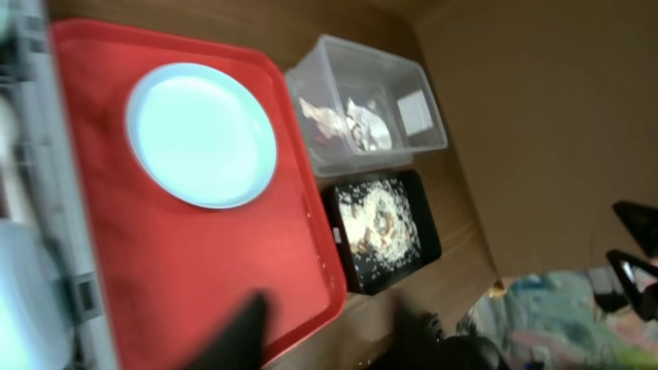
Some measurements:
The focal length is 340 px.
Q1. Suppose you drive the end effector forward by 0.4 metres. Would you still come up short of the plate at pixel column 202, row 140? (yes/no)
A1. No

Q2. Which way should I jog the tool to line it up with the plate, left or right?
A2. Left

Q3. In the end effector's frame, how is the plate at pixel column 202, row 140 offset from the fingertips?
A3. 0.153 metres left / 0.054 metres down / 0.311 metres forward

